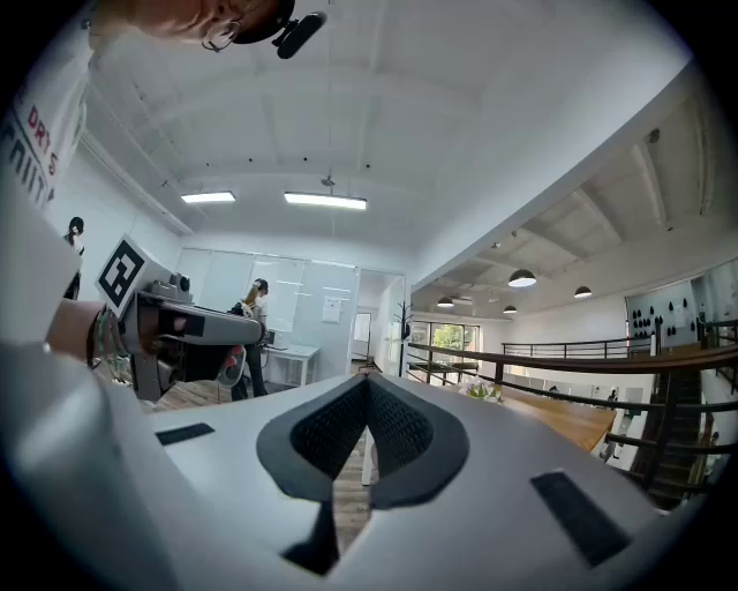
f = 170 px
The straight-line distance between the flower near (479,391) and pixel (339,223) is 3.74 m.
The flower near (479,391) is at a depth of 0.61 m.
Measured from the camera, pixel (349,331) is 3.21 m away.
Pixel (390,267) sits 3.54 m from the camera.
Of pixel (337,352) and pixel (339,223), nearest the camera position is pixel (337,352).
